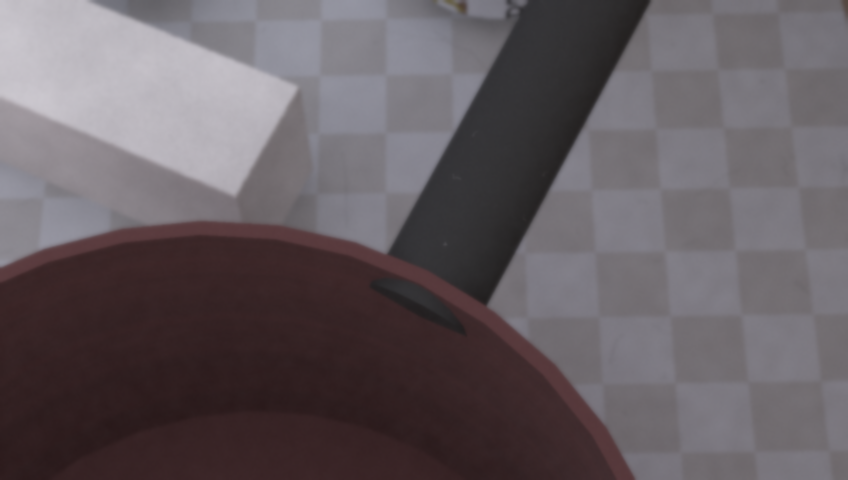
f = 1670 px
**Question:** What is the distance between the camera and the surface at 520,270? I need it in centimeters. Roughly is fine.
**Answer:** Roughly 41 cm.

**Question:** What is the distance between the camera and the surface at 838,389? I need it in centimeters. Roughly is fine.
**Answer:** Roughly 40 cm.

**Question:** What is the distance between the camera and the surface at 272,290? I need it in centimeters. Roughly is fine.
**Answer:** Roughly 33 cm.

**Question:** What is the distance between the camera and the surface at 107,88? I need it in centimeters. Roughly is fine.
**Answer:** Roughly 39 cm.

